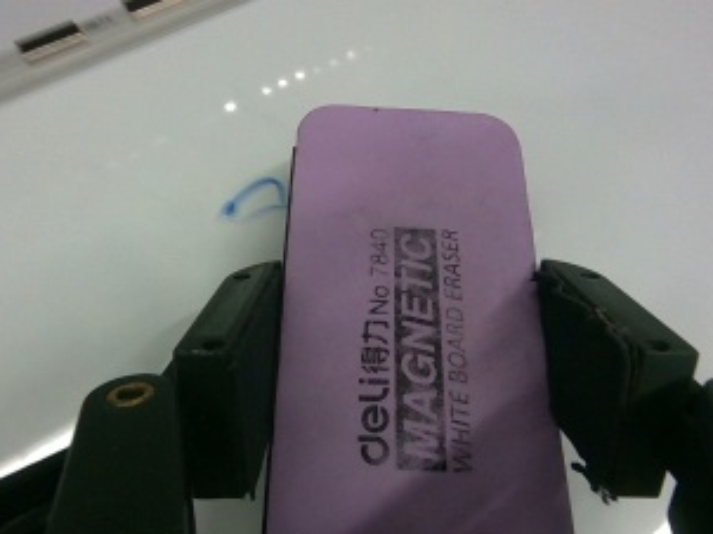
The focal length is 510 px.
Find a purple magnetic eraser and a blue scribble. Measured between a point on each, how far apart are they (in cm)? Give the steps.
Purple magnetic eraser: at (419, 480), depth ≈ 7.5 cm
Blue scribble: at (265, 183), depth ≈ 13.9 cm
Offset in the image plane ≈ 6.6 cm
Depth offset = 13.9 - 7.5 = 6.4 cm
Distance = sqrt(offset in the image plane^2 + depth offset^2) = sqrt(6.6^2 + 6.4^2) = 9.2 cm
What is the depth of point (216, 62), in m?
0.156
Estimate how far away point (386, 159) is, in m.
0.098
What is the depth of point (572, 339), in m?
0.078
